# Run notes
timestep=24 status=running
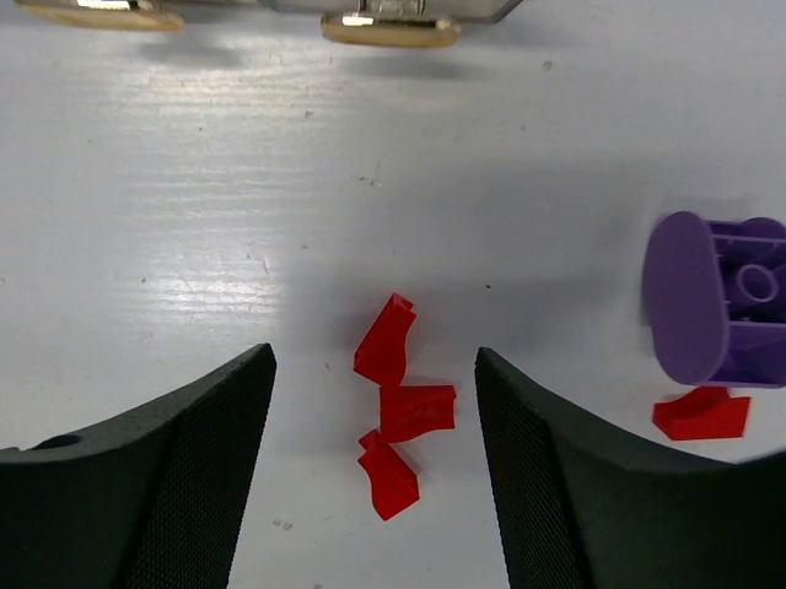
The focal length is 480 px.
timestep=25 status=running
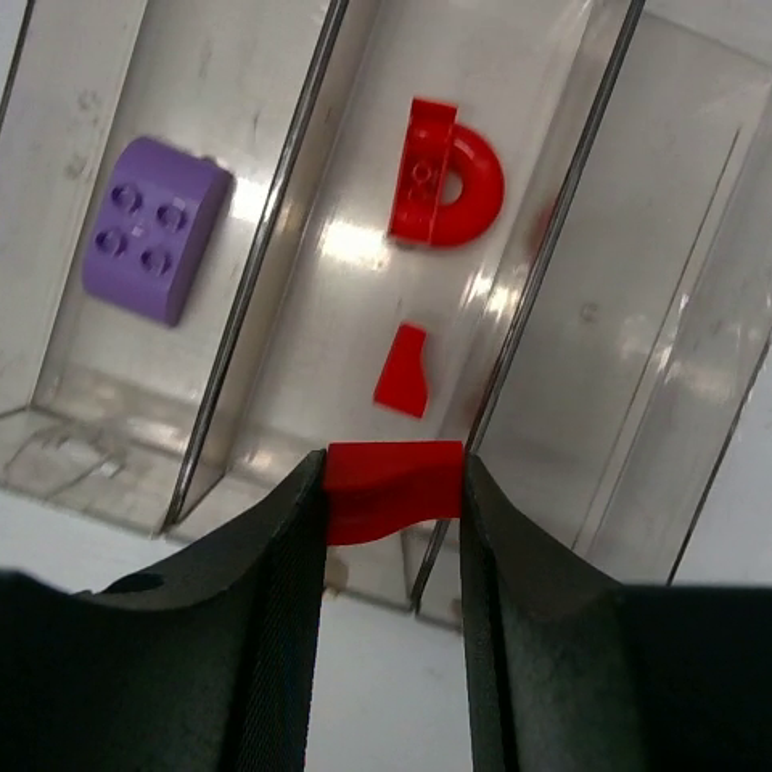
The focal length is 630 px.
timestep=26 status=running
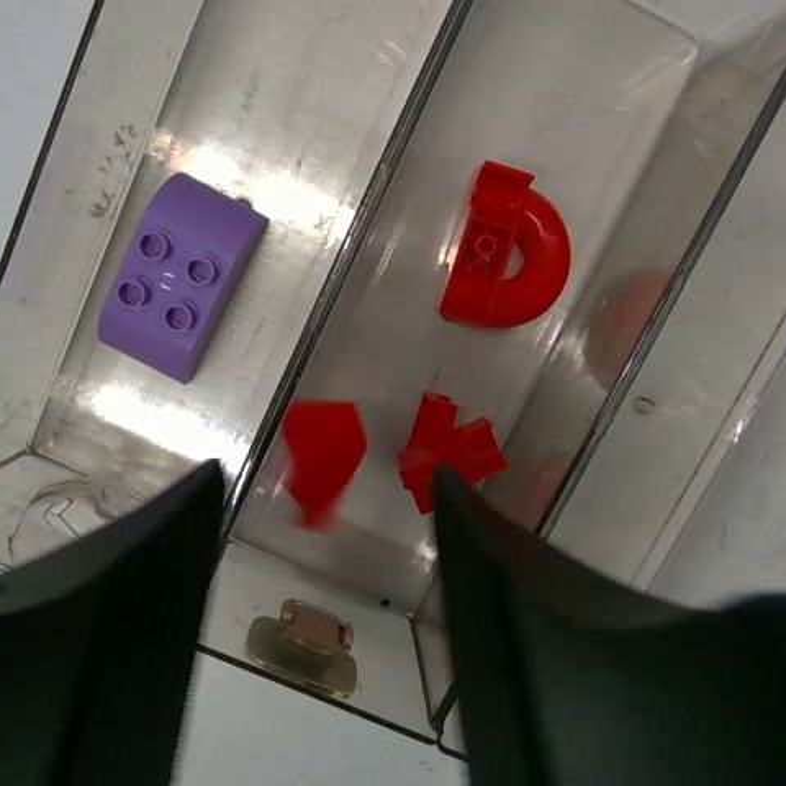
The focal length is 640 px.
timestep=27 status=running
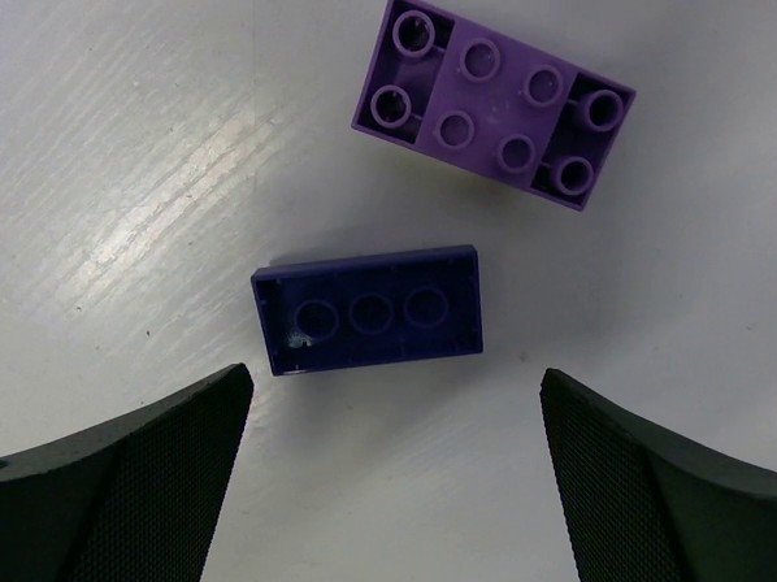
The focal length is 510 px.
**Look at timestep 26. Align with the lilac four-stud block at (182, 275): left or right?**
Left

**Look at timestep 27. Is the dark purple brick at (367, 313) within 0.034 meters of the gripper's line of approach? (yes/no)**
Yes

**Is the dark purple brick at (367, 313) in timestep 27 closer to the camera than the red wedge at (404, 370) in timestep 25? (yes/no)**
Yes

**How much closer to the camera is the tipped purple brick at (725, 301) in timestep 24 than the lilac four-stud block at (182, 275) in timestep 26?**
0.047 meters

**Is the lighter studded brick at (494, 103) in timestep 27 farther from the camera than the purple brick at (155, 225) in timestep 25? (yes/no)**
No

